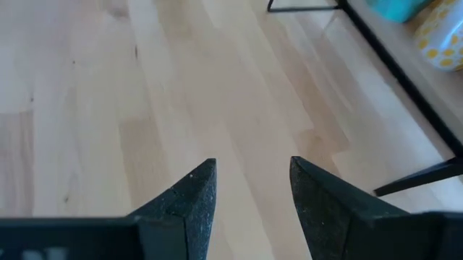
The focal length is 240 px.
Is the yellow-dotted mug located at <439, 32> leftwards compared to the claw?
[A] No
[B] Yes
A
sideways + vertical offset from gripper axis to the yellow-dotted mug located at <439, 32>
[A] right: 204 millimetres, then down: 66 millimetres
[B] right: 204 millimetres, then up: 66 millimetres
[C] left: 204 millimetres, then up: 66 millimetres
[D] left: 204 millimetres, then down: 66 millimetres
B
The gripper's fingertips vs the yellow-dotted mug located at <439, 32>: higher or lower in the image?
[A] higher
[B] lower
B
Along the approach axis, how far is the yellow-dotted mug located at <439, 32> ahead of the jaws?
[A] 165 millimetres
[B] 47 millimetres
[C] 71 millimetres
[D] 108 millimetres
A
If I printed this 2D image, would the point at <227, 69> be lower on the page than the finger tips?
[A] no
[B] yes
A
